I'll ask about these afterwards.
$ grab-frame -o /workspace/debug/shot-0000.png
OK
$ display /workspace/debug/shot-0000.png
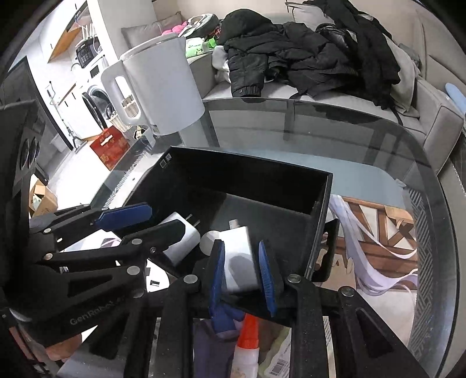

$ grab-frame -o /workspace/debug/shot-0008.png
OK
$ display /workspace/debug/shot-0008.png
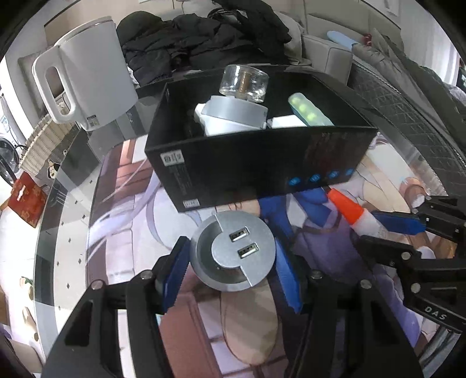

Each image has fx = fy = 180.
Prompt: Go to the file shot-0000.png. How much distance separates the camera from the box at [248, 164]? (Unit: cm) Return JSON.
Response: {"value_cm": 15.5}

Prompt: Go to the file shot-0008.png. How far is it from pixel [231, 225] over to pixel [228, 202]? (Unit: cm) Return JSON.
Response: {"value_cm": 3.2}

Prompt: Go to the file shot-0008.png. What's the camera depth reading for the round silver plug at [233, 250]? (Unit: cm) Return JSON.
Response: {"value_cm": 10.6}

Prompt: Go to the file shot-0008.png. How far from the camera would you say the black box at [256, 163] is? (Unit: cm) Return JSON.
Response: {"value_cm": 11.1}

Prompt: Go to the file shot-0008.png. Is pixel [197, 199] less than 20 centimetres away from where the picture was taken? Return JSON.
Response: {"value": true}

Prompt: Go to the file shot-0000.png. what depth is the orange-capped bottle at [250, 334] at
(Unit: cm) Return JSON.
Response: {"value_cm": 11.5}

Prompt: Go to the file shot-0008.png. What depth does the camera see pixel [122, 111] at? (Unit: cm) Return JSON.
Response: {"value_cm": 27.3}

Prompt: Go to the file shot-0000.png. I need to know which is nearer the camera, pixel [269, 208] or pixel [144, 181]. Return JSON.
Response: {"value": "pixel [144, 181]"}

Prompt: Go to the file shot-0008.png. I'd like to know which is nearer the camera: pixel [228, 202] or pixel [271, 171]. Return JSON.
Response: {"value": "pixel [271, 171]"}

